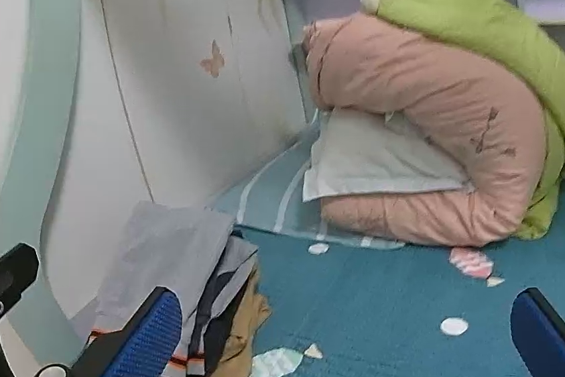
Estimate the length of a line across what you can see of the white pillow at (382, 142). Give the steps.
Actual size ≈ 15.9 cm
Edge pixels: (380, 115), (386, 191)
Size in pixels = √((386 − 380)² + (191 − 115)²) = 76 px
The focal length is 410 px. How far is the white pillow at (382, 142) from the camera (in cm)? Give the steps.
Distance = focal length × actual size / size in pixels = 410 × 15.9 / 76 = 85.8 cm
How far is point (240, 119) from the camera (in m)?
1.108
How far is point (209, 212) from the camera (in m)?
0.608
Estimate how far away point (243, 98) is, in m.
1.112
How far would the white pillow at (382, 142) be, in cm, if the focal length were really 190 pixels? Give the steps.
Distance = focal length × actual size / size in pixels = 190 × 15.9 / 76 = 39.8 cm
